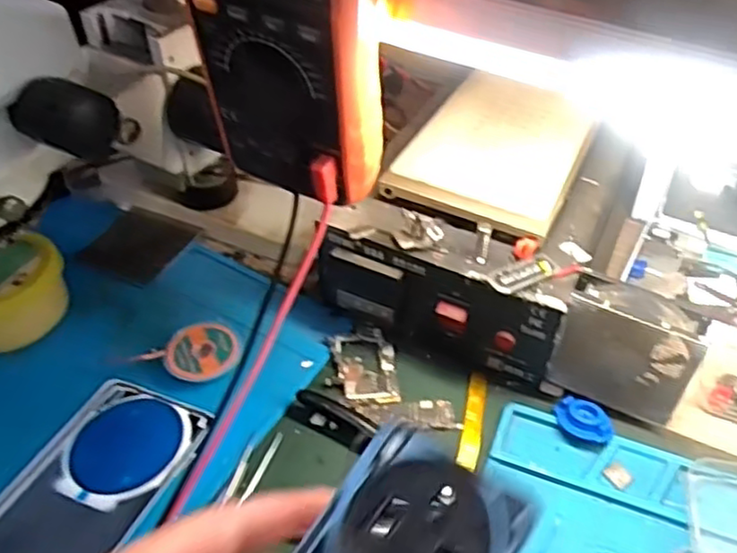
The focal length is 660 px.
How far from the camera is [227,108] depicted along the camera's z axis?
1.129 feet

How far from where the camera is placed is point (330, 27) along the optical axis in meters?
0.273

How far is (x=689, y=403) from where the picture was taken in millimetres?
428

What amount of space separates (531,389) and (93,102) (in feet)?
0.988

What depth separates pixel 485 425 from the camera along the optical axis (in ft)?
1.379

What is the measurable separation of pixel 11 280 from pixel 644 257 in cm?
45.4

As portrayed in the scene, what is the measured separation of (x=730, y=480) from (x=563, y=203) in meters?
0.194

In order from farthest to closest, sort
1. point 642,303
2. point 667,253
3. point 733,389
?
point 667,253
point 733,389
point 642,303

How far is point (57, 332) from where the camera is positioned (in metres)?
0.480

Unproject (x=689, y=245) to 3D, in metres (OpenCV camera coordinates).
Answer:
(0.275, -0.026, 0.535)

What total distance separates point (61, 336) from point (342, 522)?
0.291 m

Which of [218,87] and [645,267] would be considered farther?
[645,267]

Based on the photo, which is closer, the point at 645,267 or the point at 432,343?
the point at 432,343

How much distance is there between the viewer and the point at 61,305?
47.7 centimetres

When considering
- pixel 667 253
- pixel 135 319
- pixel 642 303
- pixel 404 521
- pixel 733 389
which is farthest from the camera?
pixel 667 253

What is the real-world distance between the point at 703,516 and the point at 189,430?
302 mm

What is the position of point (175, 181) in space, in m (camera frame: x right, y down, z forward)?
(-0.135, -0.070, 0.493)

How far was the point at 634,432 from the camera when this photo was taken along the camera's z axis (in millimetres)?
409

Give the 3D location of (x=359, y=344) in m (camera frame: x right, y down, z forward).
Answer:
(-0.003, 0.045, 0.466)

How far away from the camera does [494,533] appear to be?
241 mm

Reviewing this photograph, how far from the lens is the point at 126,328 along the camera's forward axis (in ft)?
1.539

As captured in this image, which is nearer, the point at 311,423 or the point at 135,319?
the point at 311,423

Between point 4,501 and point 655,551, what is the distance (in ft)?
1.156
